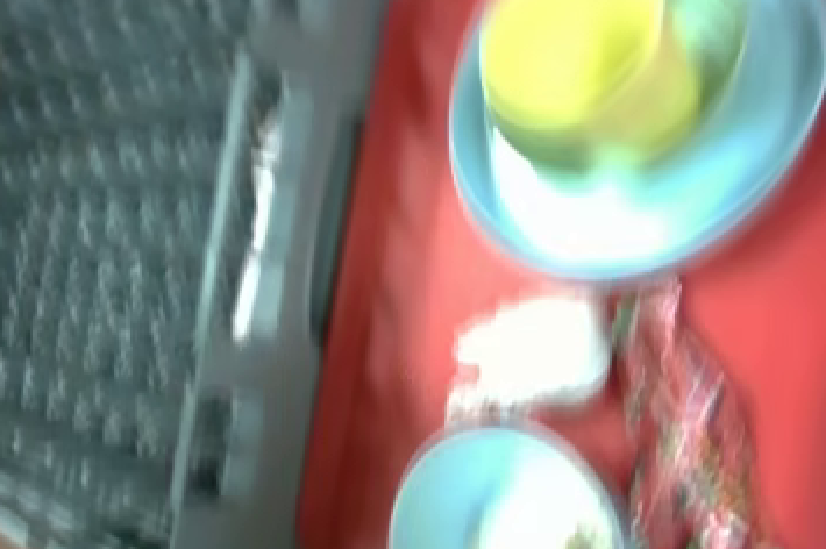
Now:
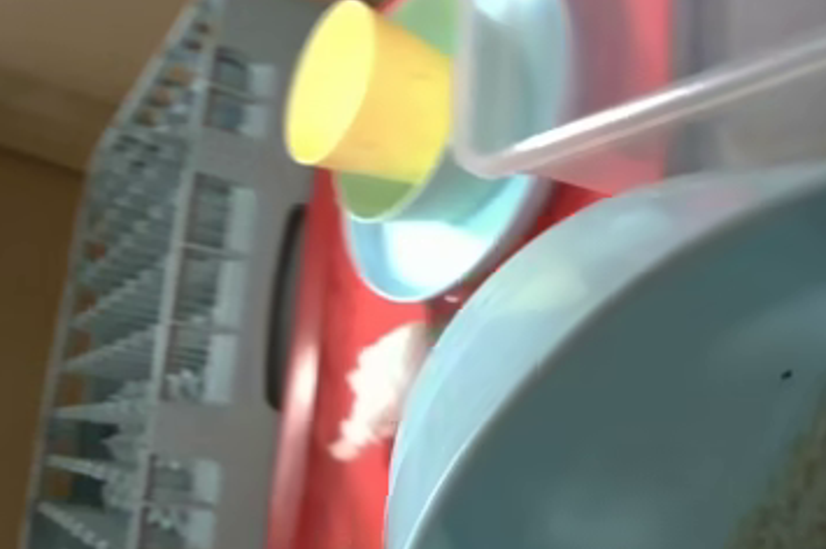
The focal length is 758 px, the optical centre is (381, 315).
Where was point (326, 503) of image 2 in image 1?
[390, 452]
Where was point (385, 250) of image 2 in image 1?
[498, 200]
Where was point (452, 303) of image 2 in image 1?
[605, 284]
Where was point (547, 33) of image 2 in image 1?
[772, 24]
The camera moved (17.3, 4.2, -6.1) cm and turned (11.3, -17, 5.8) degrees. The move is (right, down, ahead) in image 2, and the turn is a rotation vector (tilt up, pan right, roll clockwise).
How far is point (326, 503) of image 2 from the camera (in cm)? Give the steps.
Same point in image 1: (390, 452)
Lens distortion: small
Without the rotation = (390, 452) rotated by (-11.3, 17, -5.8) degrees = (655, 613)
Shift in x = 655 - 326 = 329 px
Pixels from centre = 655 - 381 = 274 px
Depth = (focal length * move right - pixels from centre * move ahead) / shift = (758 * 17.3 - 274 * (-6.1)) / 329 = (13113.4 - (-1671.4)) / 329 = 14784.8 / 329 = 44.9 cm
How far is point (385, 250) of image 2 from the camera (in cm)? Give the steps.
Same point in image 1: (498, 200)
Lens distortion: small
Without the rotation = (498, 200) rotated by (-11.3, 17, -5.8) degrees = (738, 323)
Shift in x = 738 - 385 = 353 px
Pixels from centre = 738 - 381 = 357 px
Depth = (focal length * move right - pixels from centre * move ahead) / shift = (758 * 17.3 - 357 * (-6.1)) / 353 = (13113.4 - (-2177.7)) / 353 = 15291.1 / 353 = 43.3 cm
